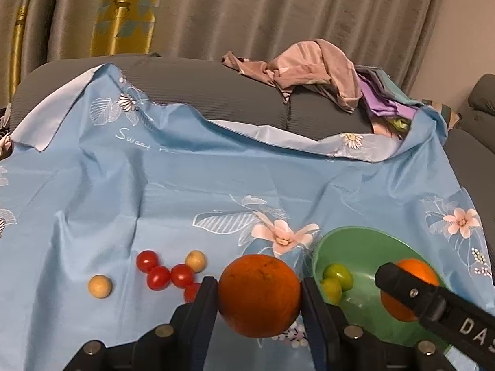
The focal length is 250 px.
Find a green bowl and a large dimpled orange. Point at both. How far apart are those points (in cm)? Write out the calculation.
Green bowl: pixel (361, 249), depth ≈ 32.8 cm
Large dimpled orange: pixel (257, 286), depth ≈ 10.3 cm
Difference in the image plane ≈ 14.2 cm
Depth difference = 32.8 − 10.3 = 22.5 cm
Total distance = √(difference in the image plane² + depth difference²) = √(14.2² + 22.5²) = 26.6 cm
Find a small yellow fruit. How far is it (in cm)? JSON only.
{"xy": [99, 284], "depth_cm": 21.7}
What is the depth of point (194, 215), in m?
0.328
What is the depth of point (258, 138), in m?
0.565
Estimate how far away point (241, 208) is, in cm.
40.5
